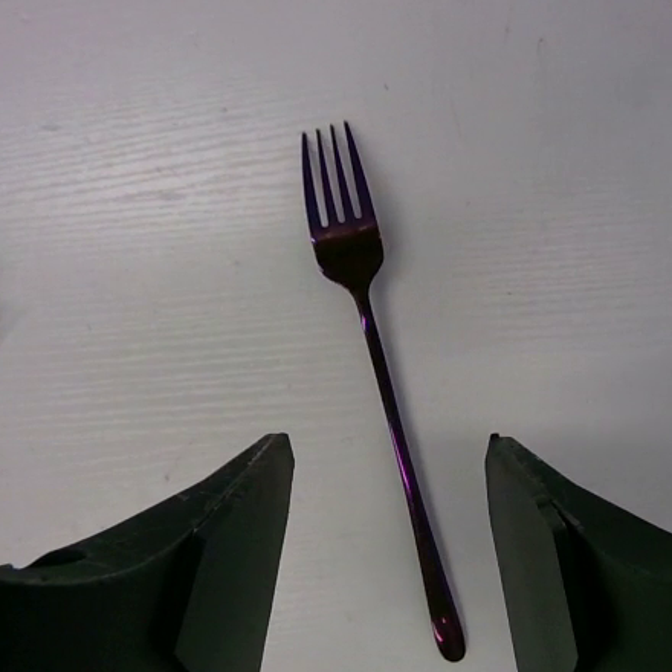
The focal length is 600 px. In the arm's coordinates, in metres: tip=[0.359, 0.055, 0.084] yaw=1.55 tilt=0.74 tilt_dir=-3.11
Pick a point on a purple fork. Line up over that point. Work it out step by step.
Purple fork: at (388, 400)
Going straight down, the gripper lands at: (400, 393)
Error right in the picture ≈ -0.004 m
Error up in the picture ≈ -0.002 m
Picture right, in the arm's axes = (cos(yaw), sin(yaw)) = (cos(1.55), sin(1.55)) = (0.021, 1.000)
Picture up, in the arm's axes = (-sin(yaw), cos(yaw)) = (-1.000, 0.021)
Move = error right × picture right + error up × picture up = -0.004 × (0.021, 1.000) + (-0.002) × (-1.000, 0.021) = (0.002, -0.004) m
Target = tip + move = (0.359, 0.055) + (0.002, -0.004) = (0.361, 0.051) m
Distance to move = √(0.002² + (-0.004)²) = 0.004 m
Lined up before the move (within 0.02 m)? 0.004 < 0.02, so yes
